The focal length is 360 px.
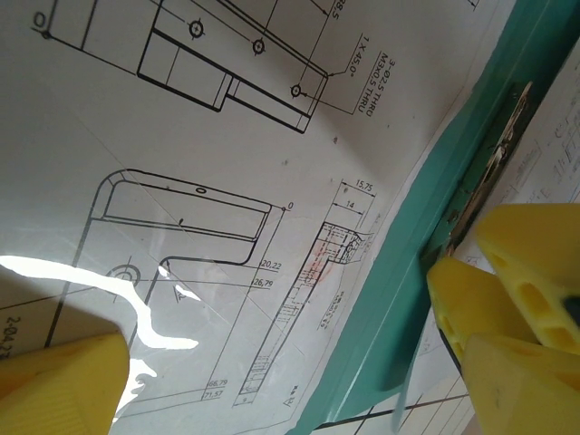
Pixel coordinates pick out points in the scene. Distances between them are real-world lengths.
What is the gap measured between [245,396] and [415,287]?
0.103 meters

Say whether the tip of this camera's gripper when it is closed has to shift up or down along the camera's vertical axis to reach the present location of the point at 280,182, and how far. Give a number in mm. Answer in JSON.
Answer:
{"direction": "up", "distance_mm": 45}

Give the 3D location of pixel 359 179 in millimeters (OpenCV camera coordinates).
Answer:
(24, -14, 123)

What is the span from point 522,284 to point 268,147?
0.083 m

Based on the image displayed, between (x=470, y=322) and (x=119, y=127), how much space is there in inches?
6.36

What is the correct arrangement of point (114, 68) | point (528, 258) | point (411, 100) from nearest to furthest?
point (114, 68), point (528, 258), point (411, 100)

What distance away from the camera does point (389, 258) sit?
16.0 cm

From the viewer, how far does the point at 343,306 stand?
15.3 cm

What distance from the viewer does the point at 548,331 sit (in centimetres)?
10.0

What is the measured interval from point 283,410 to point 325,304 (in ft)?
0.188

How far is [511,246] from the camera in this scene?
104mm

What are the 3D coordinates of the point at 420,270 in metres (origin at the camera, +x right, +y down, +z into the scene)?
(0.067, 0.026, 0.183)

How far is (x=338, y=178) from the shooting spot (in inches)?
4.57

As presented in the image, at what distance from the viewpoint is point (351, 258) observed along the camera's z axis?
0.461 ft

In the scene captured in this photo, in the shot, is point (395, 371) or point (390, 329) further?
point (395, 371)

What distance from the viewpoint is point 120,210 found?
77 mm

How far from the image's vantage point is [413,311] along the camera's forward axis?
201 mm

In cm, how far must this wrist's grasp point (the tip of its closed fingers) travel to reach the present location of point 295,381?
7.3

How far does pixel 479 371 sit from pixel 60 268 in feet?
0.322

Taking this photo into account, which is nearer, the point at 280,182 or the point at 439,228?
the point at 280,182

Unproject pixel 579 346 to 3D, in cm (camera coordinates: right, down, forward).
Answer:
(7.6, 3.3, 9.3)

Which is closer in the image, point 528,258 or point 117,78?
point 117,78

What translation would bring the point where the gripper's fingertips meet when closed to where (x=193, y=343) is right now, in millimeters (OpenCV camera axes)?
(-30, 3, 14)

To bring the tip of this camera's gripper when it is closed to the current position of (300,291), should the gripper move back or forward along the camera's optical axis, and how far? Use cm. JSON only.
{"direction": "forward", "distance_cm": 3.6}

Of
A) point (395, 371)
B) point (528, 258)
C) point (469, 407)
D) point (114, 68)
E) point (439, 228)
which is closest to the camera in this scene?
point (114, 68)

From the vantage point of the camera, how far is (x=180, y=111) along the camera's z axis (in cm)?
7.6

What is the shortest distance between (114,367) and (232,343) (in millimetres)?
39
